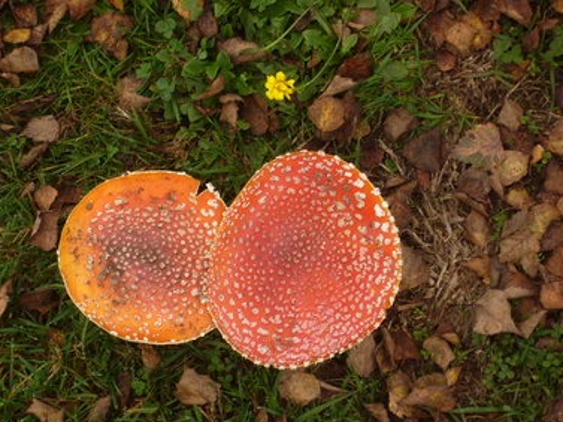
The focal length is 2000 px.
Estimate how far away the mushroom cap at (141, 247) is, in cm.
145.7
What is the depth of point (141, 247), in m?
1.40
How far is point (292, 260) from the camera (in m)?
1.45
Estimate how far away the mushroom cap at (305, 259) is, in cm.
152.2
